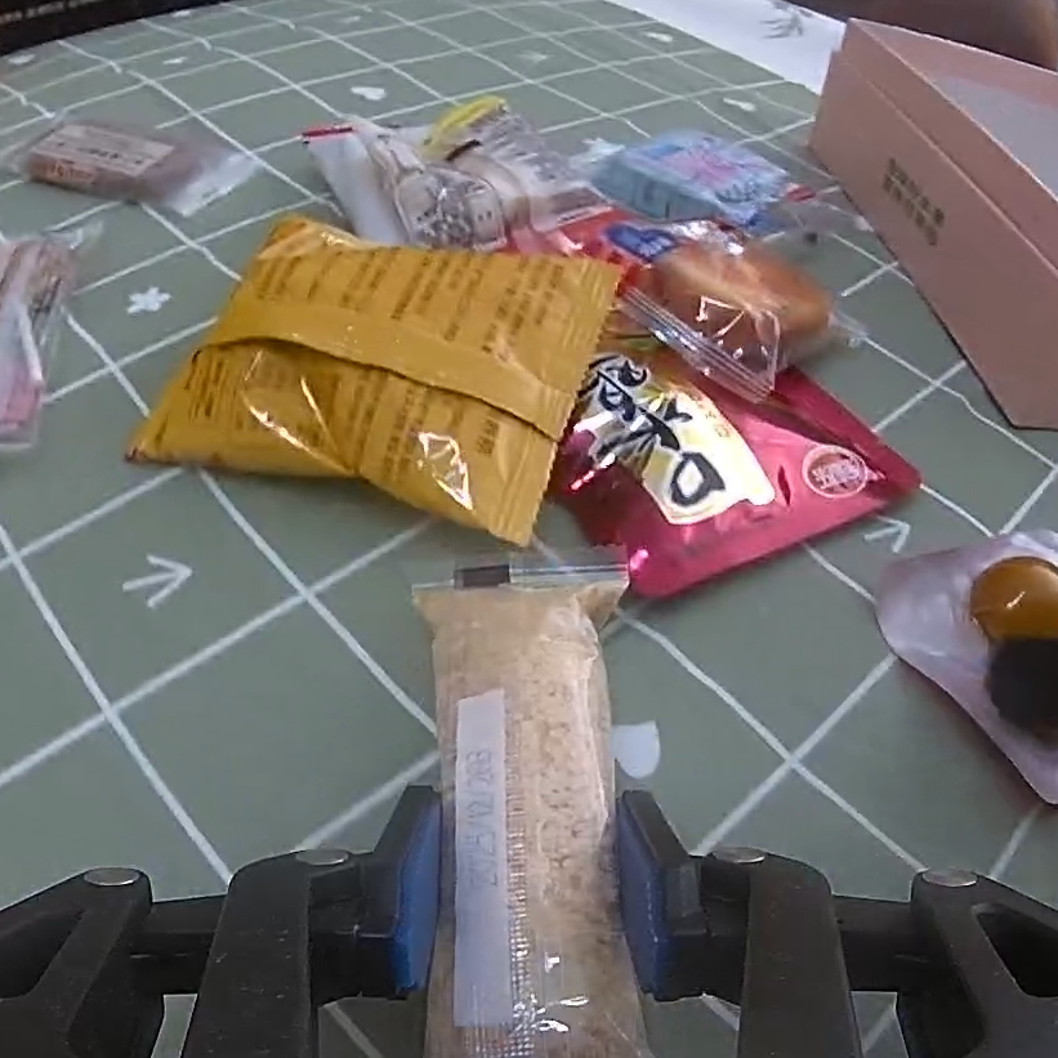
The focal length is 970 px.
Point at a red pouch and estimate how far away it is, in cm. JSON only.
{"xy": [692, 478], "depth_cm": 21.7}
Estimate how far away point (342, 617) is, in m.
0.203
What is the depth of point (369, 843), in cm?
16.9
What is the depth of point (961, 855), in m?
0.177
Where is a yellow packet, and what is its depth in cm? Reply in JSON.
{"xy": [420, 373], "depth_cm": 21.1}
